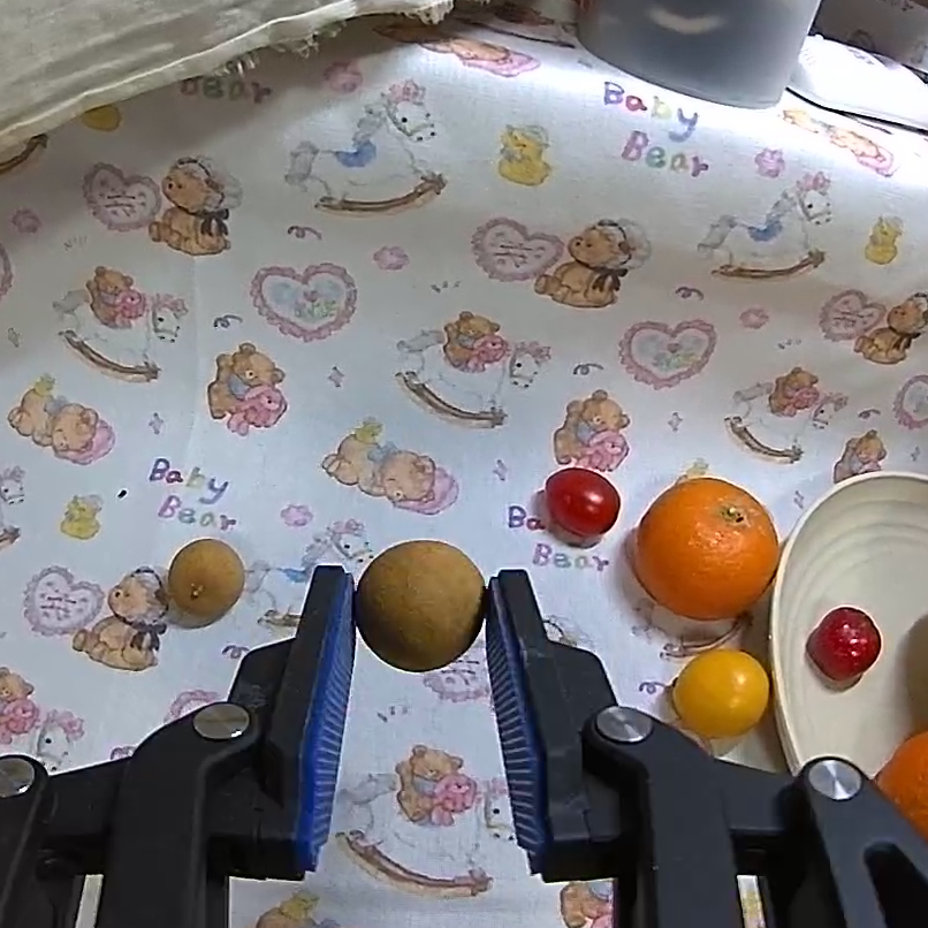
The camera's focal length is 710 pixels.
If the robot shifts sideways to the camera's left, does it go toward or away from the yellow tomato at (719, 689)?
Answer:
away from
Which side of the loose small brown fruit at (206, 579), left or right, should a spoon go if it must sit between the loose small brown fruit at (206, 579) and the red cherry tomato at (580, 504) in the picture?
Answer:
right
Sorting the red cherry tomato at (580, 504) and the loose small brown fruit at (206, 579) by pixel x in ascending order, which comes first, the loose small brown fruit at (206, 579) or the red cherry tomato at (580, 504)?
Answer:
the loose small brown fruit
